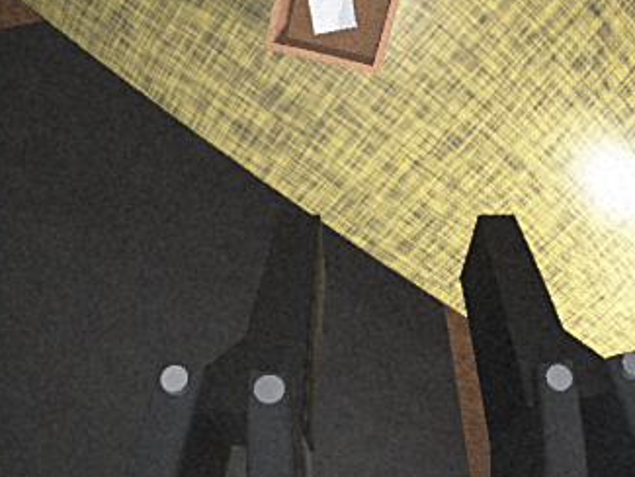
**Find the distance between the cube at [333, 8] and the camera. In cm, please. Format: JSON**
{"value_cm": 27.4}

**Compute the norm of the vector from the cube at [333, 8] to pixel [12, 94]. In cm, please. Format: JSON**
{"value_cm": 76.6}

**the depth at pixel [75, 393]? In cm, please. Format: JSON**
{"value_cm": 44.0}

**Pixel [305, 174] is how far from the camera? In cm, please. Format: JSON**
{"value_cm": 38.9}

**How far does the camera sit from pixel [167, 221]? In cm, please. Format: JSON**
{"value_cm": 75.4}

